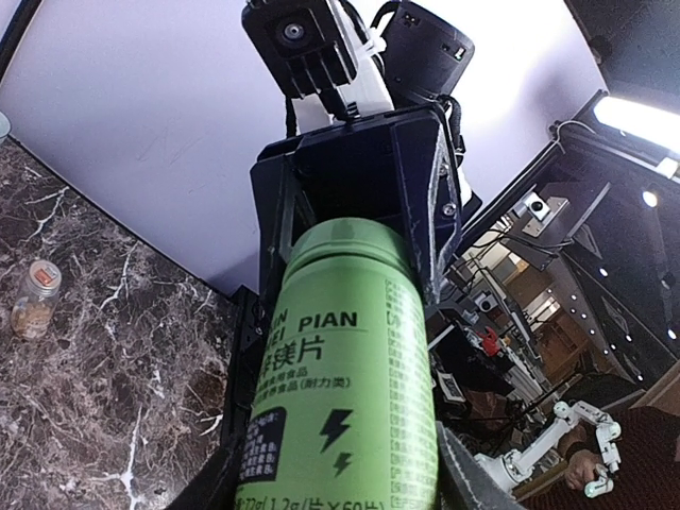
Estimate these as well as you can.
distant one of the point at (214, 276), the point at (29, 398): the point at (214, 276)
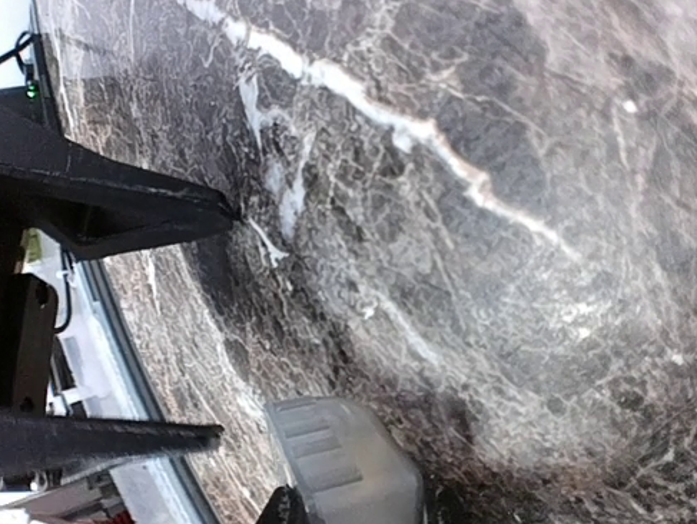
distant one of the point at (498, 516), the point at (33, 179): the point at (33, 179)
